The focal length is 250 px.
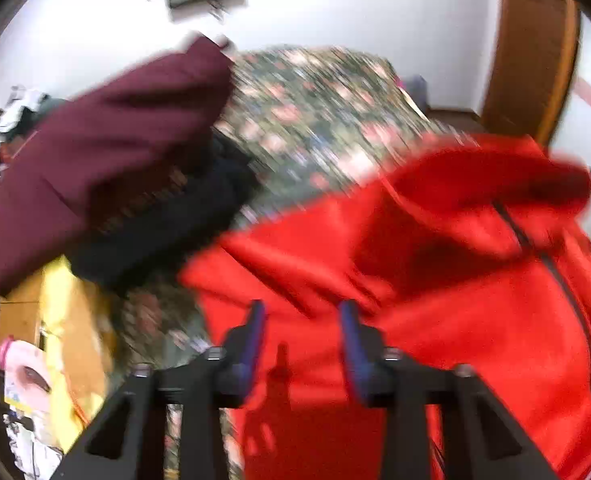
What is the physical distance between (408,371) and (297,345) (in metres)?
0.113

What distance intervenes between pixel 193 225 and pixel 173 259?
0.072 metres

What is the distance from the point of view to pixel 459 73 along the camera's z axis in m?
1.273

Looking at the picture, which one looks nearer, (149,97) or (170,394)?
(170,394)

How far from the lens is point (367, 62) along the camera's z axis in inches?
23.27

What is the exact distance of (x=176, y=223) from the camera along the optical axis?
24.2 centimetres

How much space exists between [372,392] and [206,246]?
276 mm

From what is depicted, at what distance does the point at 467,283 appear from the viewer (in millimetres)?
148

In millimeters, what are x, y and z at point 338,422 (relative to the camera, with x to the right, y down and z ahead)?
(28, 120, 128)

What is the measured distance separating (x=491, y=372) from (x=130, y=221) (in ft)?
1.108

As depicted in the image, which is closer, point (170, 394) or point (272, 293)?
point (170, 394)

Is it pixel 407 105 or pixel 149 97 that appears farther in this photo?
pixel 407 105

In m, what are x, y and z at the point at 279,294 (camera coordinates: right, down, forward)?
(-0.013, 0.043, 0.193)

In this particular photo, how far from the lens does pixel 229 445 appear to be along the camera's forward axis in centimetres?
16.1

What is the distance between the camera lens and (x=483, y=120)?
1508 millimetres

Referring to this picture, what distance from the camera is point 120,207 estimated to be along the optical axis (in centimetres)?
15.6

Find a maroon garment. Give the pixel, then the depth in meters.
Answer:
(102, 154), 0.131 meters

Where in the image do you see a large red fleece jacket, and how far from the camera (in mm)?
(443,291), 153 mm

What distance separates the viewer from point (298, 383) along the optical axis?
151mm
